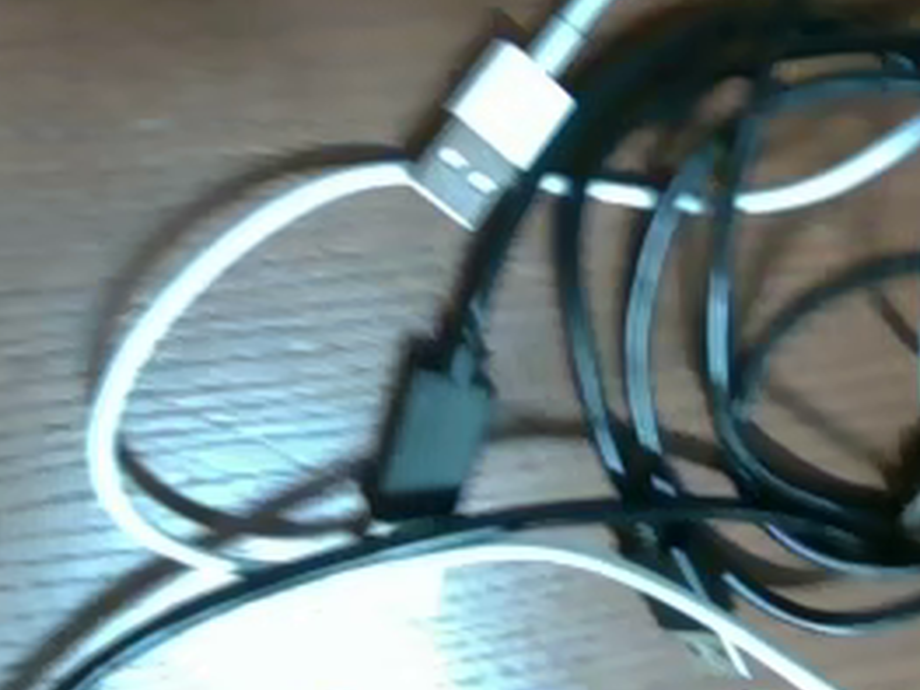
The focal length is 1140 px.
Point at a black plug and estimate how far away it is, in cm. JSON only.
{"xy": [442, 408], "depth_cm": 18.4}
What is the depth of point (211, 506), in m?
0.18
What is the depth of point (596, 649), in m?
0.21
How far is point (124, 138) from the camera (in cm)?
16.2
